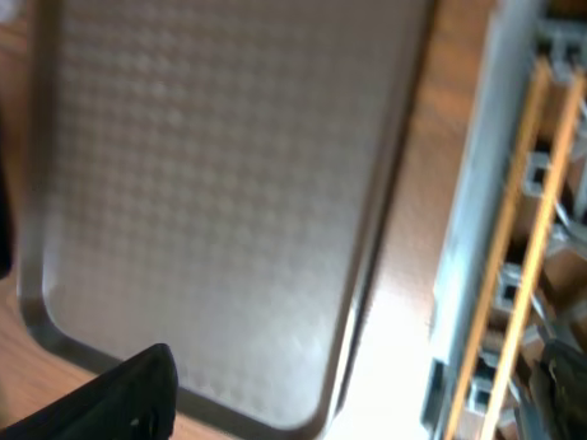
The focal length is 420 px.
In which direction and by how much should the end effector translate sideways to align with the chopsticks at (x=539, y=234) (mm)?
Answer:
Should be 103 mm to the right.
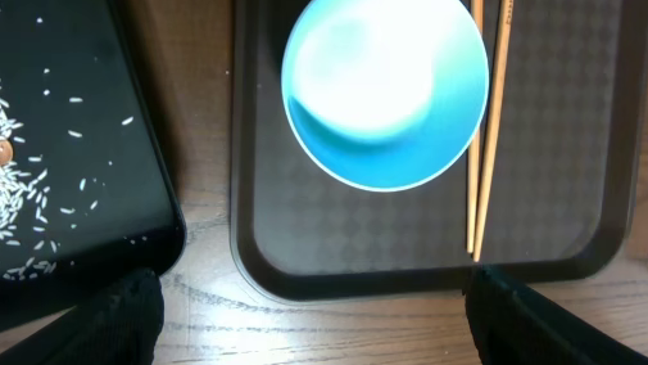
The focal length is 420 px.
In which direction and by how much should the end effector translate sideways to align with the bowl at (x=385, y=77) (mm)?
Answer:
Should be 49 mm to the right.
